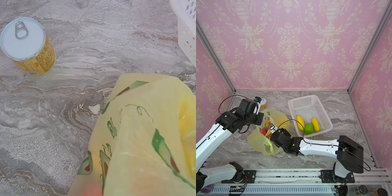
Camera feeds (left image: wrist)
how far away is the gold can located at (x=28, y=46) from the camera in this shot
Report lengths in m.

0.324 metres, roughly.

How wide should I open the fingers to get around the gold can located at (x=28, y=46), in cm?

Approximately 6.8 centimetres.

